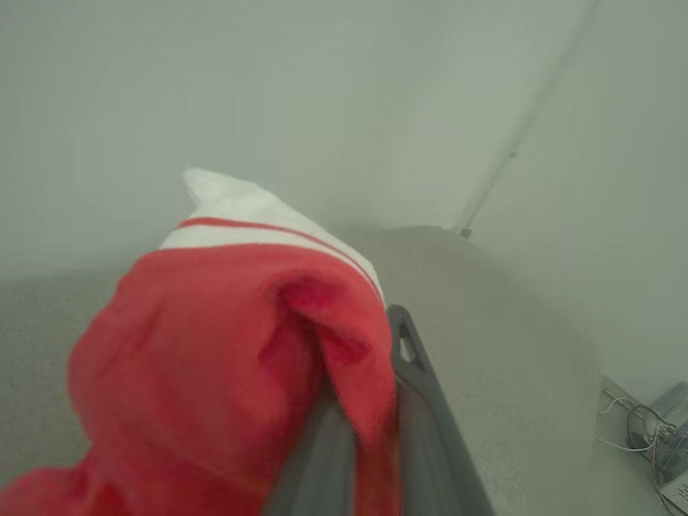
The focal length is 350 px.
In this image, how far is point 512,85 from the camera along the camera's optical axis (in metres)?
0.78

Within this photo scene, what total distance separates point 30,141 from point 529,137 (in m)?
1.05

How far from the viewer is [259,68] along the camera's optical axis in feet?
1.56

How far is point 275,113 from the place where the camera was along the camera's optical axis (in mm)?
519

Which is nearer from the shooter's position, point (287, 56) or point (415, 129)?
point (287, 56)

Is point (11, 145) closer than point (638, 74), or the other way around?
point (11, 145)

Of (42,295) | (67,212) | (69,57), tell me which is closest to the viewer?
(42,295)

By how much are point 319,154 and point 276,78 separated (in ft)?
0.44

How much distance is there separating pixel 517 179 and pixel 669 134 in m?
0.36

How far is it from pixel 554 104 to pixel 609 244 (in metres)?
0.40

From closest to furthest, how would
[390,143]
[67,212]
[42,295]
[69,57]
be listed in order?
[42,295], [69,57], [67,212], [390,143]

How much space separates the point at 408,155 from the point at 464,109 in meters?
0.15

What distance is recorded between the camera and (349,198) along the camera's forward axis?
0.70m

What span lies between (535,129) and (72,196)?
1033 mm

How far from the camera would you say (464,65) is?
653 millimetres

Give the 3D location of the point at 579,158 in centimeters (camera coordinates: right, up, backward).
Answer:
(62.5, 26.7, -91.2)

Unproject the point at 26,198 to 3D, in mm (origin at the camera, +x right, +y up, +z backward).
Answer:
(-346, 65, -404)

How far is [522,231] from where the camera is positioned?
1043 millimetres

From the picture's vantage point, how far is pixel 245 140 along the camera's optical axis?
51.7 centimetres

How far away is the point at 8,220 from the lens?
40.3cm

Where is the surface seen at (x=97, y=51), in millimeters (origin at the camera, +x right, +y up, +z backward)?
(-241, 202, -368)

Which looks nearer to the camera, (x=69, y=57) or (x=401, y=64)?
(x=69, y=57)

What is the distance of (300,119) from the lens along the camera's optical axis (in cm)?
54.3
